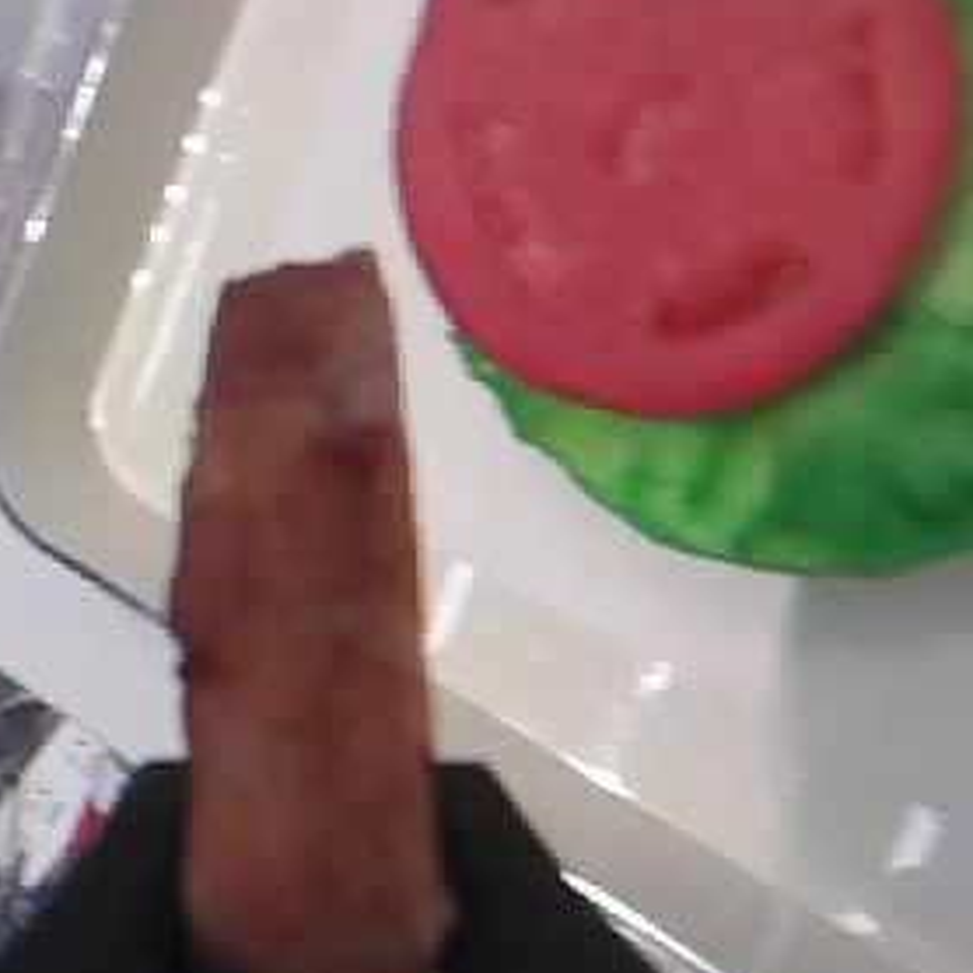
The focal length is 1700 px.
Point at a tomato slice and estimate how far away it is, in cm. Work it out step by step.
Location: (680, 113)
Edges: (400, 119), (960, 119)
Size in pixels = 960 - 400 = 560 px
True size ~ 7.9 cm
Distance from the camera = focal length * true size / size in pixels = 1700 * 7.9 / 560 = 24.0 cm
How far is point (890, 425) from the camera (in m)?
0.239
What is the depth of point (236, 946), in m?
0.088
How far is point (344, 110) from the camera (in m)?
0.309
